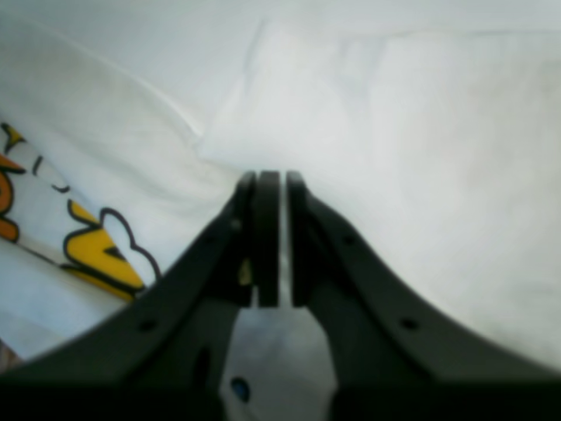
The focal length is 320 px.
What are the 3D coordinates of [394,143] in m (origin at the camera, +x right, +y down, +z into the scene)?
(0.053, -0.031, 0.150)

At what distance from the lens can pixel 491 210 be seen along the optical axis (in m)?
0.139

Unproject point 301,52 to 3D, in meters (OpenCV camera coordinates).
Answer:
(0.010, -0.077, 0.155)

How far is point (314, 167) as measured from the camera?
157mm

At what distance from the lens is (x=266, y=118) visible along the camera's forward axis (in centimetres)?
16.1

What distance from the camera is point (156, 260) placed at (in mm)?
166

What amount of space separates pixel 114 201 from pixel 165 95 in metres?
0.063

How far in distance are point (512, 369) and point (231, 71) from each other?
16.3cm

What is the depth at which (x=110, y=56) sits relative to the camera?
17.9cm

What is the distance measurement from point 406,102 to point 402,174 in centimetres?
3.3

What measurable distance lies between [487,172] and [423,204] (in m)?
0.029

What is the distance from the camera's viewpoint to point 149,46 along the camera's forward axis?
0.176 meters

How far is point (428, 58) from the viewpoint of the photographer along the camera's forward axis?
144 millimetres

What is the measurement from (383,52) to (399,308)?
0.423 ft

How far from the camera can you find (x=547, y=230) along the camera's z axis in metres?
0.133

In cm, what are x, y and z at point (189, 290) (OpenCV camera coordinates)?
(-1.9, 1.7, 6.8)

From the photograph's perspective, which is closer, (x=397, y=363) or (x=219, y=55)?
(x=397, y=363)

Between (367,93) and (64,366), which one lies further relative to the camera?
(367,93)

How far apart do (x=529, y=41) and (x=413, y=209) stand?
8.4 centimetres

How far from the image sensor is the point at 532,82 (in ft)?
0.437

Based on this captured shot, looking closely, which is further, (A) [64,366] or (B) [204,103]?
(B) [204,103]
